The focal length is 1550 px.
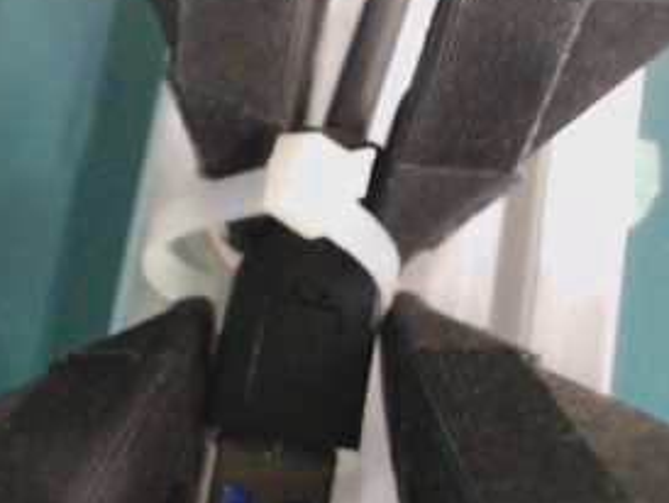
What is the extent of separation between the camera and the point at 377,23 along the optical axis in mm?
168

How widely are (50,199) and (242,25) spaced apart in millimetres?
87

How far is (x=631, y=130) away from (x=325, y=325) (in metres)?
0.063

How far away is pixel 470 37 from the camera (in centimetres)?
12.5

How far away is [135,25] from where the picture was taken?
0.219 meters

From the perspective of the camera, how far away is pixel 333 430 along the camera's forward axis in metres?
0.156

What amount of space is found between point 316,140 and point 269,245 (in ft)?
0.050

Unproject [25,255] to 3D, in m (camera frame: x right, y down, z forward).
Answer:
(-0.041, 0.000, 0.207)

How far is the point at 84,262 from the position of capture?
0.680 ft

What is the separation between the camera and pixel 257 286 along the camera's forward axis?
0.516ft

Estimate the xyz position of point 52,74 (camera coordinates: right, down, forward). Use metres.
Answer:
(-0.039, -0.024, 0.215)

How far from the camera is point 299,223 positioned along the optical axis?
157 mm

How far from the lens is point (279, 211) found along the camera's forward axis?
156 mm

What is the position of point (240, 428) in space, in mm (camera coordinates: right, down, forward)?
(-9, 18, 155)

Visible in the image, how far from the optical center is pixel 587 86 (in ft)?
0.427
